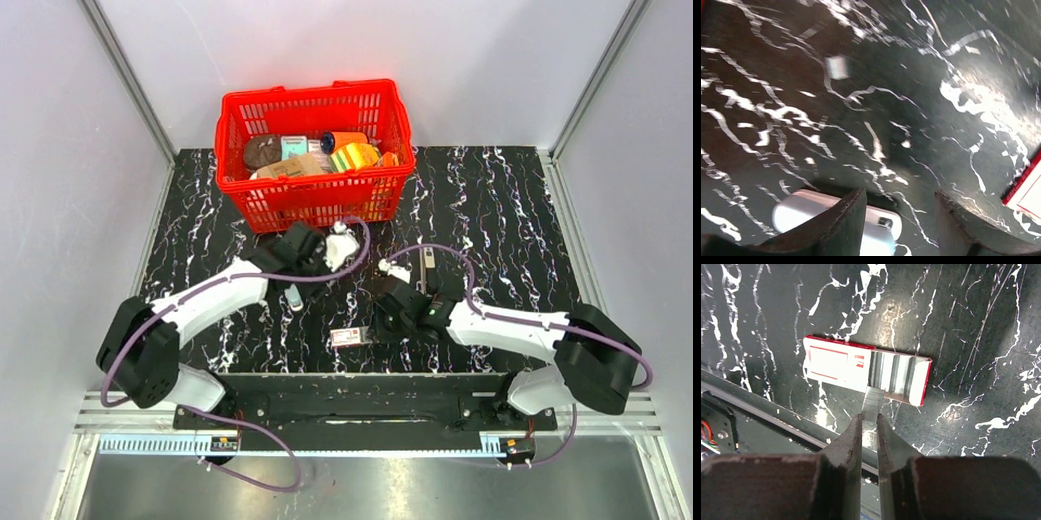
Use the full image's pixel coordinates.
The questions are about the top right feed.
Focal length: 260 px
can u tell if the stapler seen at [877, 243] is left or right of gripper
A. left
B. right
A
